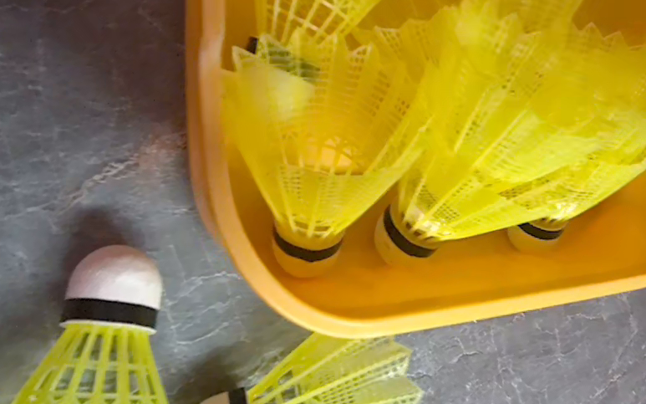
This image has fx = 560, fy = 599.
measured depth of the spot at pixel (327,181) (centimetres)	16.0
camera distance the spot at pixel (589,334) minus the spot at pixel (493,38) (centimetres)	12.5
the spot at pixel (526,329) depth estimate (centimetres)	28.9
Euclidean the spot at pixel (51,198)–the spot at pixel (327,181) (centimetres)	9.2
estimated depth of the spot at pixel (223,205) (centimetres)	14.8
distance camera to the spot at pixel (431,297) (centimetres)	19.1
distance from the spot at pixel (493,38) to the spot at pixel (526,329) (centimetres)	16.2
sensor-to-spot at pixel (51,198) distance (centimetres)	19.1
